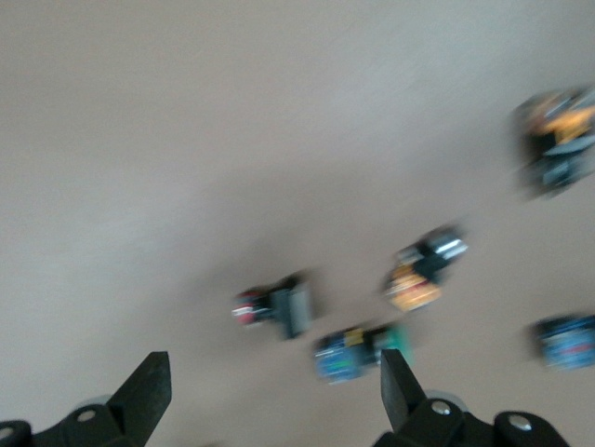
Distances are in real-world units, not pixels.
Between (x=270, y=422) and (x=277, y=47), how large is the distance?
0.37 metres

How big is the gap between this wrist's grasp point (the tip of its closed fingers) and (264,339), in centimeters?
20.4

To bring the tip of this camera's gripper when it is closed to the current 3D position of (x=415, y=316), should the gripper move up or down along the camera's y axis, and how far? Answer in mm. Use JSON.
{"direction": "down", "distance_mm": 26}

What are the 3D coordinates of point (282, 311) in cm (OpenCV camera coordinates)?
(-1.5, 7.6, 31.7)

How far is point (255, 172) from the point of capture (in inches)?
12.65

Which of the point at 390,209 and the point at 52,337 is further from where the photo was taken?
the point at 52,337

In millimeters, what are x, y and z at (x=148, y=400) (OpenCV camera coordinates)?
(-54, 63, 127)

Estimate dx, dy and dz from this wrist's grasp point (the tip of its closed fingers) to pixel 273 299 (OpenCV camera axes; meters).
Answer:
(-0.012, 0.007, 0.158)

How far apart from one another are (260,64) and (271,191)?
0.11 metres

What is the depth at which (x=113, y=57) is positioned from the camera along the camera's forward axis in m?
0.31

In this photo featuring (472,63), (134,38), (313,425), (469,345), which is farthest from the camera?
(313,425)

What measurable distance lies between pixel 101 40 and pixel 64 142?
0.10 meters

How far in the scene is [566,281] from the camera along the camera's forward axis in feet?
1.04

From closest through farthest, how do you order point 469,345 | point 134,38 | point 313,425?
point 134,38 → point 469,345 → point 313,425

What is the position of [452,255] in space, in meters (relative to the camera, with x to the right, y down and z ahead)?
(0.126, 0.025, 0.296)

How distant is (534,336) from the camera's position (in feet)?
1.08

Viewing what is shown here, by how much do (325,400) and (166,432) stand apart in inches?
7.26

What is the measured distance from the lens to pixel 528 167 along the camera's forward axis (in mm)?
297

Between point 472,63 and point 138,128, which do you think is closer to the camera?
point 472,63

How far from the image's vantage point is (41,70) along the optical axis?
12.63 inches

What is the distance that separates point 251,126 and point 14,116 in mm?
226

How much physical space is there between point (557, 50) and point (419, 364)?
0.957 feet

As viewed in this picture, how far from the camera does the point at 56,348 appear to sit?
387 millimetres

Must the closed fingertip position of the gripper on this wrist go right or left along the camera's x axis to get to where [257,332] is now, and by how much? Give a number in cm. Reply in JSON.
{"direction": "left", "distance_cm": 3.1}

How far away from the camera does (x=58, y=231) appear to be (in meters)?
0.35

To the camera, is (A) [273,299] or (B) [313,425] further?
(B) [313,425]

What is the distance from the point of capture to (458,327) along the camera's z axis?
1.100 feet
